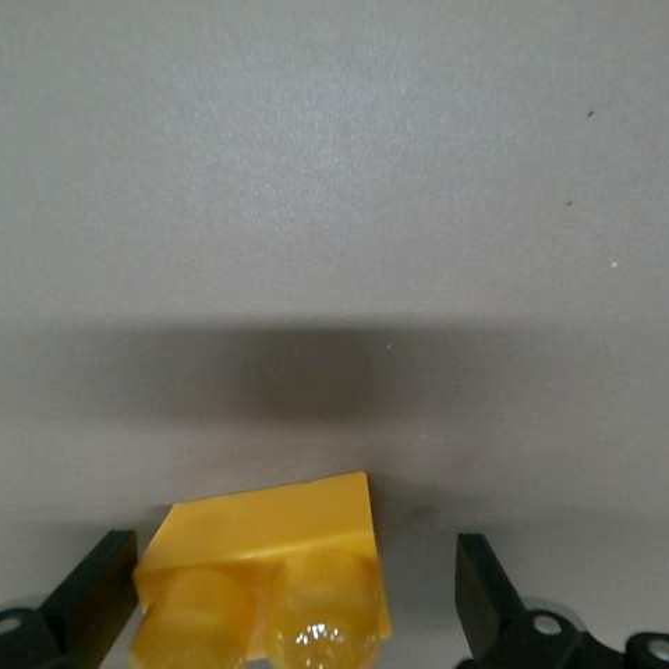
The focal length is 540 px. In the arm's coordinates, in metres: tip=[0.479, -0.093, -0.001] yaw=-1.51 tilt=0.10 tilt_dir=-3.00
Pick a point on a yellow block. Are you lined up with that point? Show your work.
Yellow block: at (266, 586)
Where the gripper would land: (299, 544)
Gap right in the image ≈ -0.006 m
Gap up in the image ≈ 0.007 m (measured in the arm's xy plane; from this camera angle, the point appears below the landing spot)
Image right, in the arm's axes = (cos(yaw), sin(yaw)) = (cos(-1.51), sin(-1.51)) = (0.061, -0.998)
Image up, in the arm's axes = (-sin(yaw), cos(yaw)) = (0.998, 0.061)
Move = gap right × image right + gap up × image up = -0.006 × (0.061, -0.998) + 0.007 × (0.998, 0.061) = (0.007, 0.006) m
New position = tip + move = (0.479, -0.093) + (0.007, 0.006) = (0.486, -0.087) m
Distance to move = √(0.007² + 0.006²) = 0.009 m
Lined up (within 0.02 m)? 0.009 < 0.02, so yes
